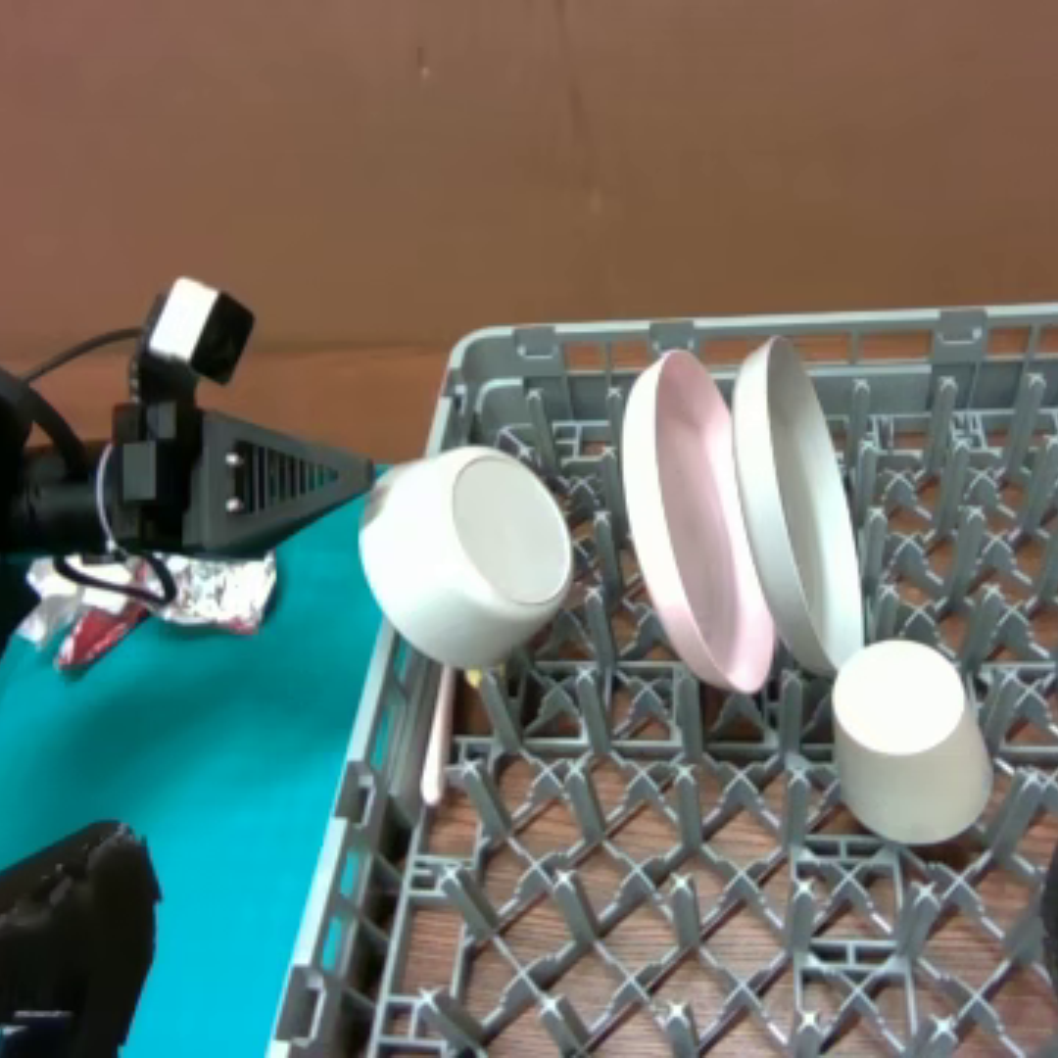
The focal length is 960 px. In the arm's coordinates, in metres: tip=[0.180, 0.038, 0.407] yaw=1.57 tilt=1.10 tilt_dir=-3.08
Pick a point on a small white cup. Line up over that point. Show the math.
Small white cup: pixel (465, 542)
Going straight down, the gripper lands: below the image
Error right in the image ≈ -0.094 m
Error up in the image ≈ 0.240 m
Image right, in the arm's axes = (cos(yaw), sin(yaw)) = (cos(1.57), sin(1.57)) = (0.001, 1.000)
Image up, in the arm's axes = (-sin(yaw), cos(yaw)) = (-1.000, 0.001)
Move = error right * image right + error up * image up = -0.094 * (0.001, 1.000) + 0.240 * (-1.000, 0.001) = (-0.240, -0.094) m
Goal = tip + move = (0.180, 0.038) + (-0.240, -0.094) = (-0.060, -0.056) m
Length of the move = sqrt((-0.240)^2 + (-0.094)^2) = 0.258 m
Lined up to begin with (within 0.02 m)? 0.258 >= 0.02, so no
